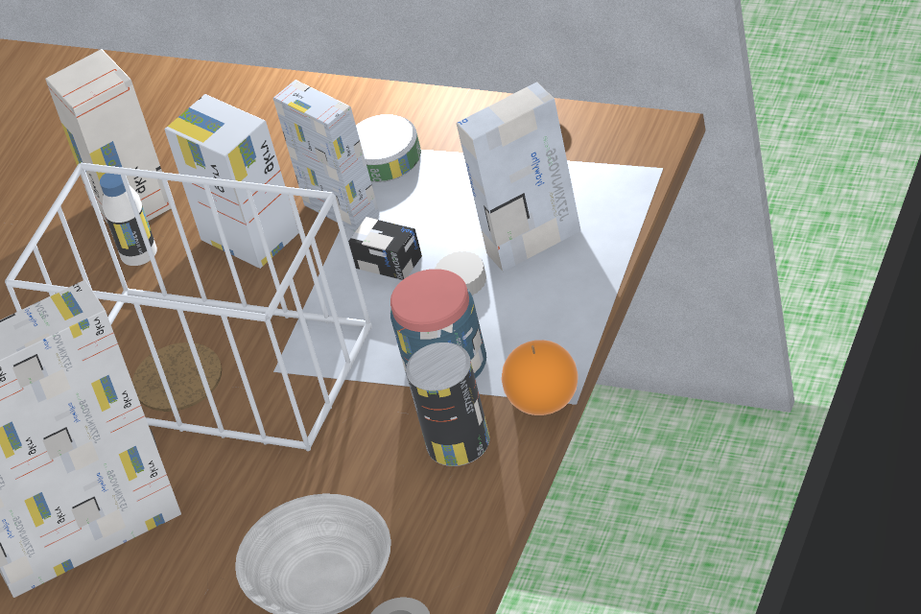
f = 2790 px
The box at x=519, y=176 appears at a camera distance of 2.98 metres.
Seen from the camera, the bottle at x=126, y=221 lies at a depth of 3.12 metres.
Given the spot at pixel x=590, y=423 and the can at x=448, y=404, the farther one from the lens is the spot at pixel x=590, y=423.
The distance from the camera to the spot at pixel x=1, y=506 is 2.76 metres.
